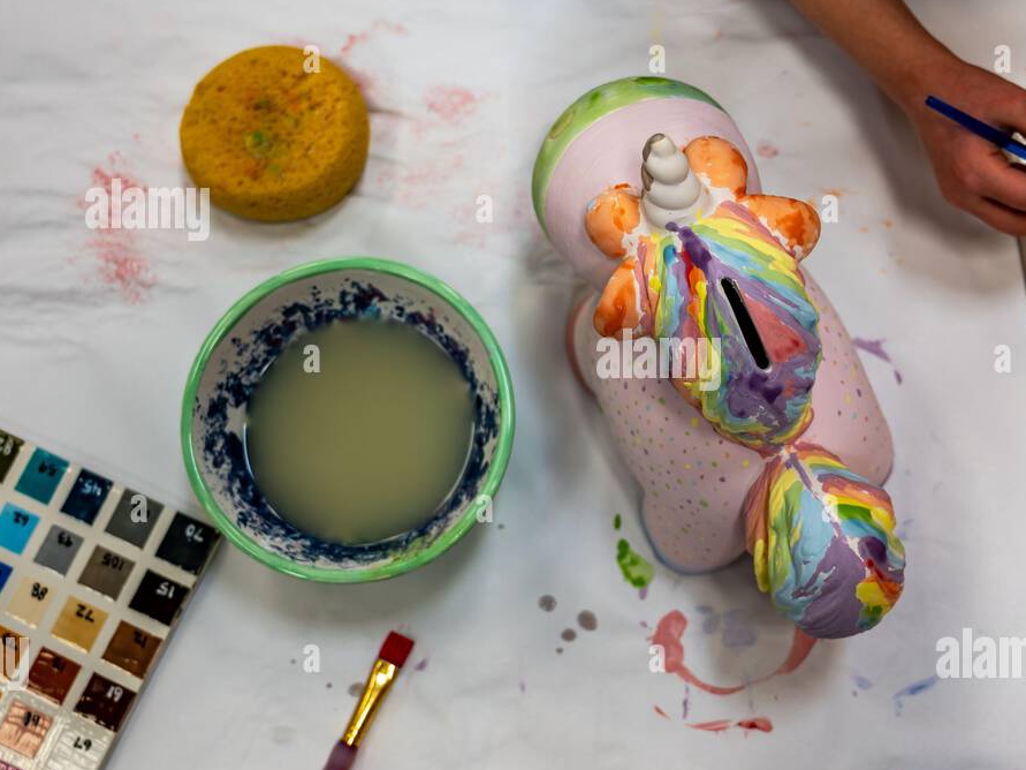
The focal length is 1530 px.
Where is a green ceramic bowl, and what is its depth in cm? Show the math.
Pixel: (259, 352)
Opposite edges: (194, 487), (489, 330)
Apparent size = sqrt((489 - 194)^2 + (487 - 330)^2) = 334 px
Physical size: about 14.4 cm
Depth = focal length * physical size / apparent size = 1530 * 14.4 / 334 = 66.0 cm
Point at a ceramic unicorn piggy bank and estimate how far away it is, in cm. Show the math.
Pixel: (722, 353)
Opposite edges: (600, 88), (848, 632)
Apparent size = sqrt((848 - 600)^2 + (632 - 88)^2) = 598 px
Physical size: about 22.1 cm
Depth = focal length * physical size / apparent size = 1530 * 22.1 / 598 = 56.5 cm
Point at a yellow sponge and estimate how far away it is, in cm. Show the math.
Pixel: (275, 134)
Opposite edges: (181, 138), (367, 129)
Apparent size = sqrt((367 - 181)^2 + (138 - 129)^2) = 186 px
Physical size: about 8.6 cm
Depth = focal length * physical size / apparent size = 1530 * 8.6 / 186 = 70.7 cm
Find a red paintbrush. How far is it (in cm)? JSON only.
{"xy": [348, 742], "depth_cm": 68.8}
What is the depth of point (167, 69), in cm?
73.6
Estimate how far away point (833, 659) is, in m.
0.708
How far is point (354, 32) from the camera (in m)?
0.742
